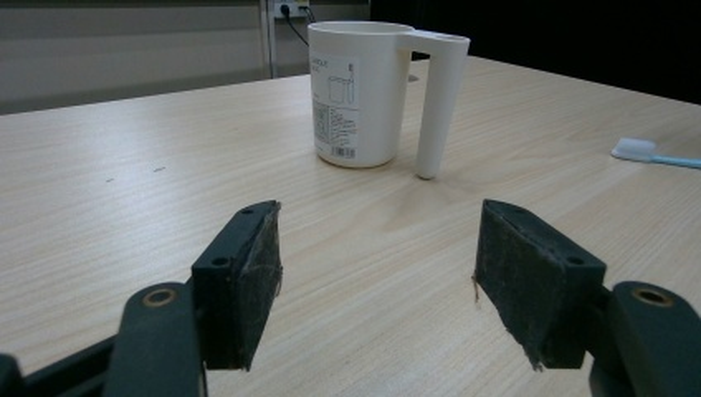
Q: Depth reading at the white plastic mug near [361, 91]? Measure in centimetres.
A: About 24.1 cm.
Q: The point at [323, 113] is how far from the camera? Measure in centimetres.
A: About 26.0 cm.
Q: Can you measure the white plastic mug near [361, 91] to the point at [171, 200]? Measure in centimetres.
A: About 14.4 cm.
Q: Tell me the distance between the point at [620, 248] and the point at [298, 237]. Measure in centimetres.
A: About 18.7 cm.
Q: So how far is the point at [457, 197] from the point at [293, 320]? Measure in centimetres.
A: About 14.5 cm.
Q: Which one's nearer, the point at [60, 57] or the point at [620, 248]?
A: The point at [620, 248].
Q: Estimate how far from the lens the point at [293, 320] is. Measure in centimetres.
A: About 15.7 cm.
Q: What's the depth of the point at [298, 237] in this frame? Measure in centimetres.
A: About 20.5 cm.
